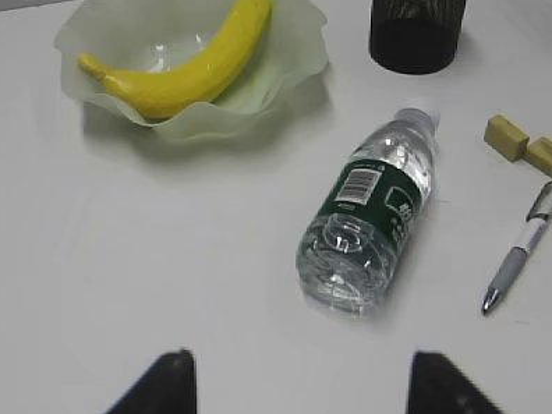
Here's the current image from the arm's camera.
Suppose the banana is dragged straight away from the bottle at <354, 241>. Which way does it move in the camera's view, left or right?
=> Left.
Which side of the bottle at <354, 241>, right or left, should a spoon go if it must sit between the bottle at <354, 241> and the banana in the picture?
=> Left.
